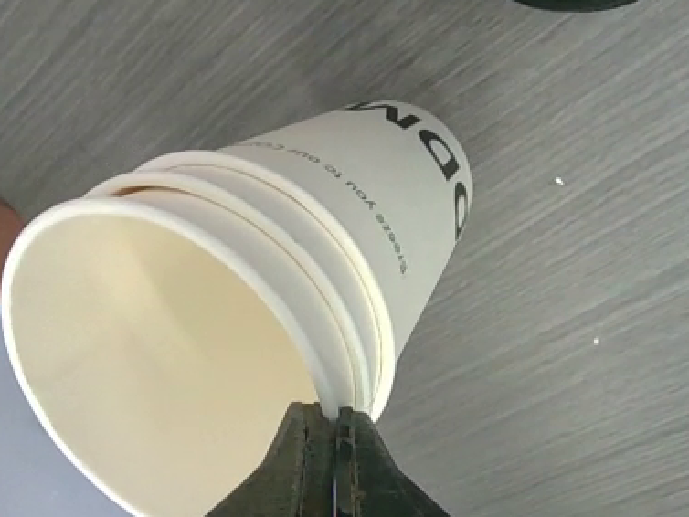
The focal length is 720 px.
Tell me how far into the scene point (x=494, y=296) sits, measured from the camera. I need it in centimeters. 31.6 cm.
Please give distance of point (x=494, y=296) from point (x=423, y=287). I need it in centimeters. 12.5 cm.
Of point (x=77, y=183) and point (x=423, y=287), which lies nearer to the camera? Point (x=423, y=287).
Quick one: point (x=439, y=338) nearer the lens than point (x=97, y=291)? Nope.
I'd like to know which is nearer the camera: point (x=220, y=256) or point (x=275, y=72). Point (x=220, y=256).
